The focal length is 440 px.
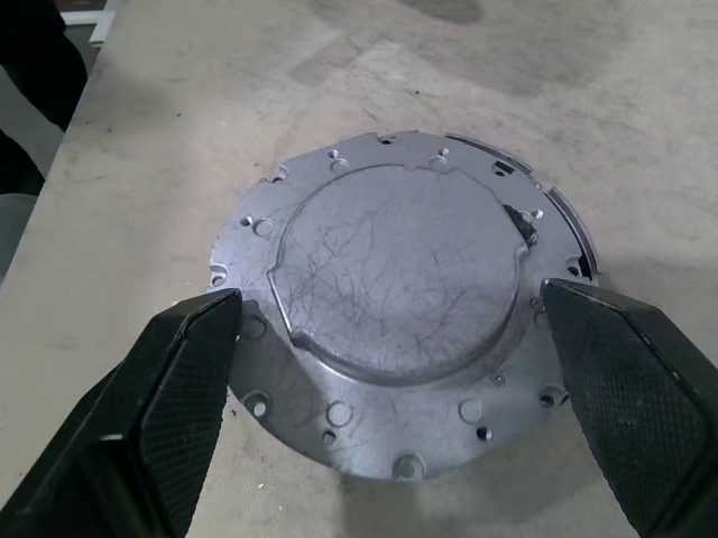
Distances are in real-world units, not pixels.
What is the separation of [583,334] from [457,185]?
4.8 centimetres

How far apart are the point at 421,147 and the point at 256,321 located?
0.064 meters

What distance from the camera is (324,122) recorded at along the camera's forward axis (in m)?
0.181

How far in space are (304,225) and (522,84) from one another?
0.435 ft

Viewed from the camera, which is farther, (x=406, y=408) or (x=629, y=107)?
(x=629, y=107)

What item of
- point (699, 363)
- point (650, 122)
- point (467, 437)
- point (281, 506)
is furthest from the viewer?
point (650, 122)

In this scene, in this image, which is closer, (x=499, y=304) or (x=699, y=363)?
(x=699, y=363)

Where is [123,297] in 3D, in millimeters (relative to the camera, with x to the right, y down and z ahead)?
(-76, 10, 148)

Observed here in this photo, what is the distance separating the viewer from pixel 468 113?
7.04 inches

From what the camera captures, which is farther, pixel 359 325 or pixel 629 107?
pixel 629 107

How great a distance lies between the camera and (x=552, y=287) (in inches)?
3.66

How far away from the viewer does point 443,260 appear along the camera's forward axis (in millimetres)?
103

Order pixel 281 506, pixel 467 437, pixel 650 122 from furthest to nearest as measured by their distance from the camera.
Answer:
pixel 650 122 → pixel 281 506 → pixel 467 437

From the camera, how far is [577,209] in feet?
0.502

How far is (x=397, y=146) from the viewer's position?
0.121m

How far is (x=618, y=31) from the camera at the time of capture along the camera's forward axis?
0.196 metres

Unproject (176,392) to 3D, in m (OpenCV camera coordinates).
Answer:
(-0.026, 0.018, 0.066)

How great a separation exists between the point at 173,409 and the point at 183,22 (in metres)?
0.219

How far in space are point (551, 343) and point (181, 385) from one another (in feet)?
0.250

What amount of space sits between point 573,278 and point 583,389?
0.031 meters

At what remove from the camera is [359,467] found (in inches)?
3.38

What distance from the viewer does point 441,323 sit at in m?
0.096

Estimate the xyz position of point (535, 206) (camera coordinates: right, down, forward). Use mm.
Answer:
(48, -16, 113)
